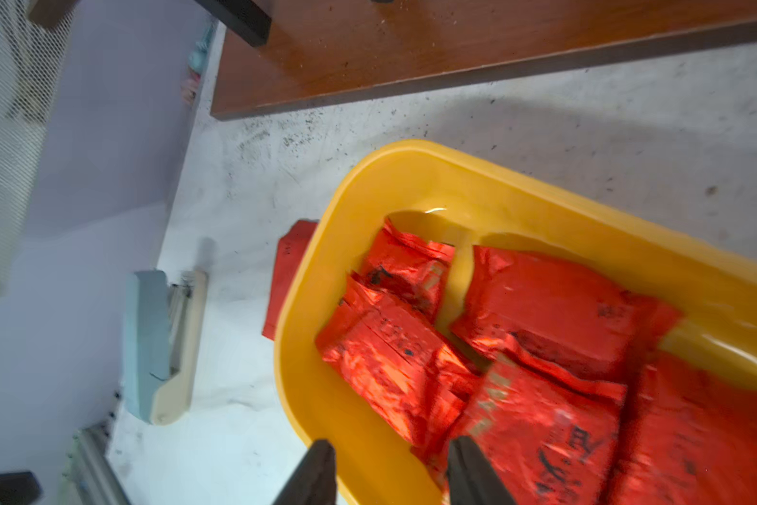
[request] Should the robot shift its gripper right or left to close the space between the gripper and the plain yellow storage box seen at (733, 340)? Format: JSON
[reply] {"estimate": "right"}
[request] Given the fingertips' 2 inches straight-line range, does the red pouch seen at (576, 319) lie in range? Format: JSON
[reply] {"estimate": false}
[request] Would the fingertips undershoot the level of the plain yellow storage box seen at (733, 340) were the gripper moved 1 inch forward along its axis? Format: JSON
[reply] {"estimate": true}
